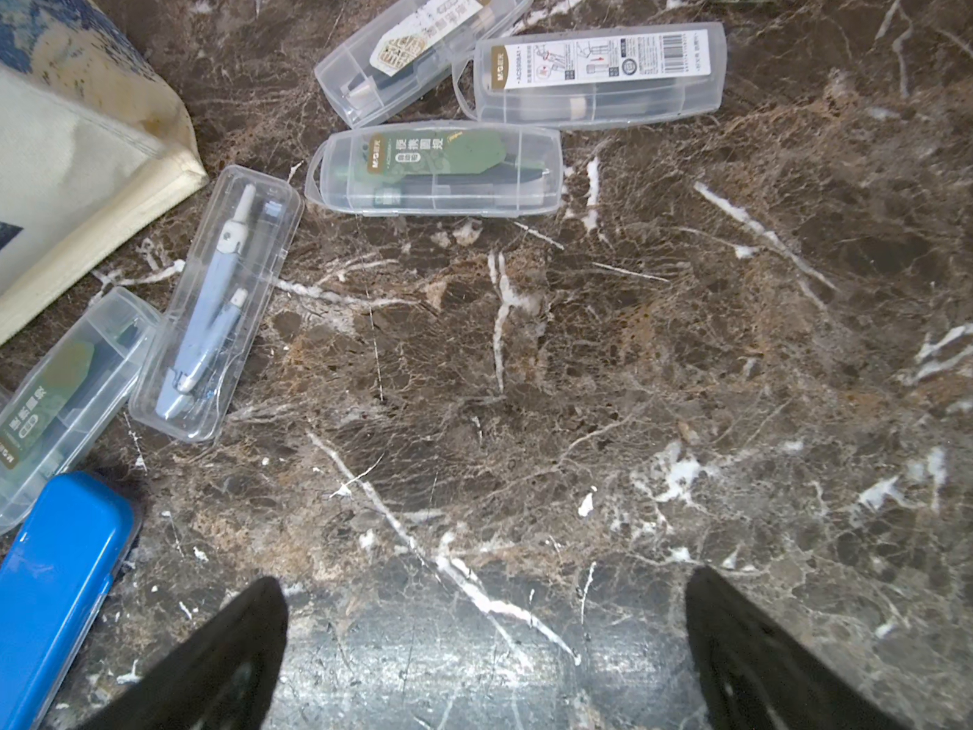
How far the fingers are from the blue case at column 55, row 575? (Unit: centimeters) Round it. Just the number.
25

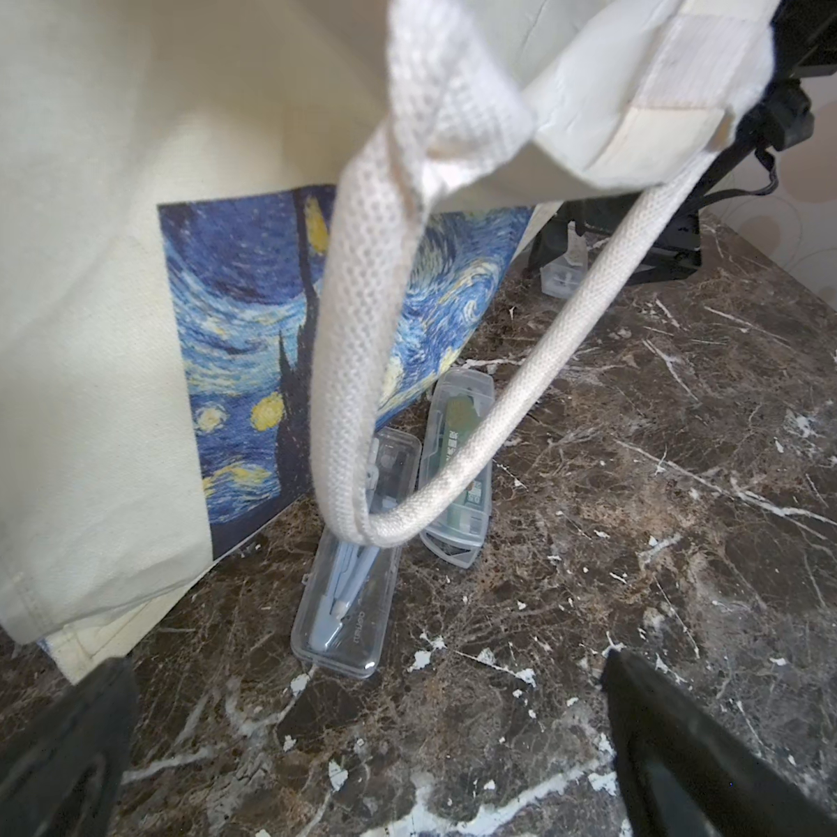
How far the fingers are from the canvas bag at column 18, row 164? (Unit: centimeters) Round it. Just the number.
11

